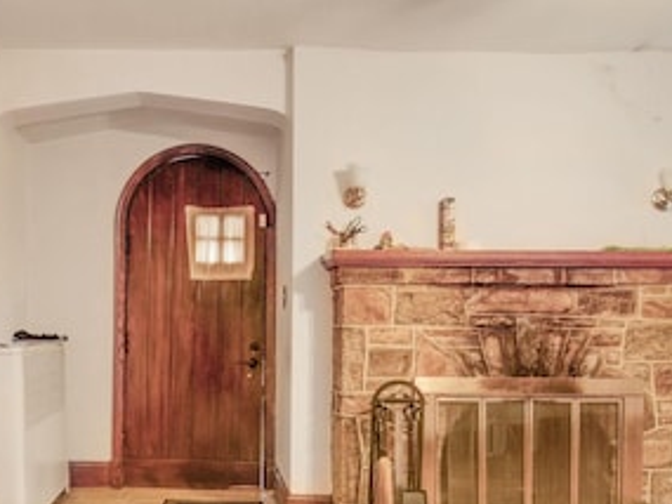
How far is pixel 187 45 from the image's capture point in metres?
4.21

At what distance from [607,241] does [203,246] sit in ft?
7.91

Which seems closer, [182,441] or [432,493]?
[432,493]

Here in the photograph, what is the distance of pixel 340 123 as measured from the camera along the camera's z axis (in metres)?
4.33

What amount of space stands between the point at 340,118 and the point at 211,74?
0.76 metres

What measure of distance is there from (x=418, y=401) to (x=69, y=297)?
8.02 feet

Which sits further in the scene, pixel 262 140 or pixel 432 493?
pixel 262 140

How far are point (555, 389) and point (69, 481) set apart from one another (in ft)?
9.93

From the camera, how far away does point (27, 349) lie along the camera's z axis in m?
3.62

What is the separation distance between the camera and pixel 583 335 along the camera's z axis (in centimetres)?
422

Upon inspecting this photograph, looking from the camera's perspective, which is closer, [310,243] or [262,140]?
[310,243]

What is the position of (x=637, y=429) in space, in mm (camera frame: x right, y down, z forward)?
(1521, 940, 4163)

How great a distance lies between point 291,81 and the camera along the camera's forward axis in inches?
170

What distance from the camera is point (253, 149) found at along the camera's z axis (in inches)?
201

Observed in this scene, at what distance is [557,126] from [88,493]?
11.6 feet

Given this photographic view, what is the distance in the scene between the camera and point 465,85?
4.49 metres

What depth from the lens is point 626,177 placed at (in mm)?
4585

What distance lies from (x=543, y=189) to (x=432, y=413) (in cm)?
141

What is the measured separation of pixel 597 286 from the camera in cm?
423

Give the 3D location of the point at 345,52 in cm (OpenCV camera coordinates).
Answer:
(2, -107, 437)

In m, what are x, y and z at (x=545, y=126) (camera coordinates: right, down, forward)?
(1.10, -0.66, 4.56)
